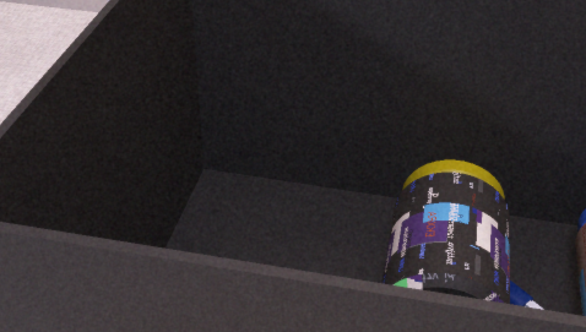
The distance from the camera to the jar @ <451, 233> is 49 centimeters.
From where the picture was taken, pixel <376, 213> is about 62 centimeters away.
The depth at pixel <527, 81> is 54 centimeters.
As far as I can tell, pixel <297, 63> is 57 centimeters from the camera.
